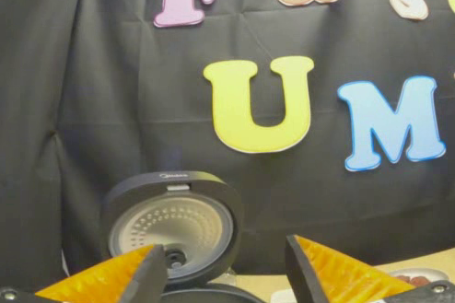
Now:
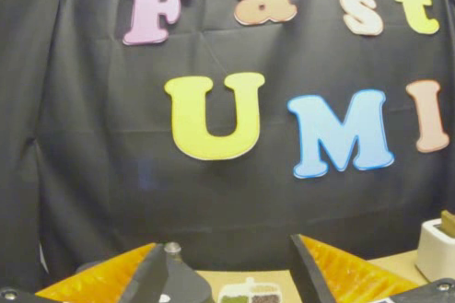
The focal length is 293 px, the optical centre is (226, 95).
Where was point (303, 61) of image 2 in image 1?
[351, 45]
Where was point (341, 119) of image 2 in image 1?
[393, 107]
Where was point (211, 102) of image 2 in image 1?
[256, 89]
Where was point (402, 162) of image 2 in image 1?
[453, 153]
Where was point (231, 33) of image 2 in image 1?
[274, 15]
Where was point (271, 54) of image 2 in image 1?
[317, 38]
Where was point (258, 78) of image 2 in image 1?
[306, 62]
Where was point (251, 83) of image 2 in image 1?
[300, 67]
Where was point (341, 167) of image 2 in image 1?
[394, 158]
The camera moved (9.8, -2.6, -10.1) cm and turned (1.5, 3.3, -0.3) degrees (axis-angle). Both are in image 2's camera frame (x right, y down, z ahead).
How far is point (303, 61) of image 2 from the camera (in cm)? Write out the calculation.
Match in image 1: (351, 45)
Lens distortion: too large to triangulate
Depth by eye ≈ 109.7 cm
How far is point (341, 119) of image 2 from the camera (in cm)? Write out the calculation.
Match in image 1: (393, 107)
Lens distortion: too large to triangulate
Depth by eye ≈ 102.3 cm
